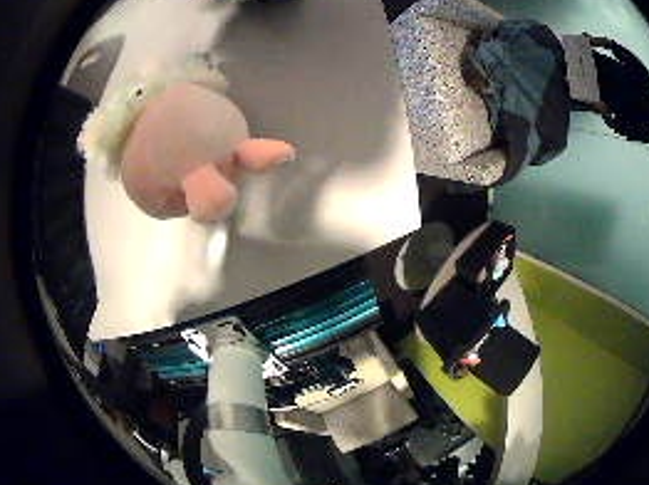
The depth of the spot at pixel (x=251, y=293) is 0.8 ft.
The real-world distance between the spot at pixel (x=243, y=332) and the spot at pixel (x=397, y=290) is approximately 4.3 ft.
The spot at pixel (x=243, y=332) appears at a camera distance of 1.0 ft.
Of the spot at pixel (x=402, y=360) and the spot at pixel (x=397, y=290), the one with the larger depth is the spot at pixel (x=402, y=360).
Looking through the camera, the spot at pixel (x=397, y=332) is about 5.4 ft away.
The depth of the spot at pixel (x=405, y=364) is 5.2 ft.
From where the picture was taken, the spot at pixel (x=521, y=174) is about 3.1 ft away.
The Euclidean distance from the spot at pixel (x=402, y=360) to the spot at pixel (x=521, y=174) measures 7.1 ft.
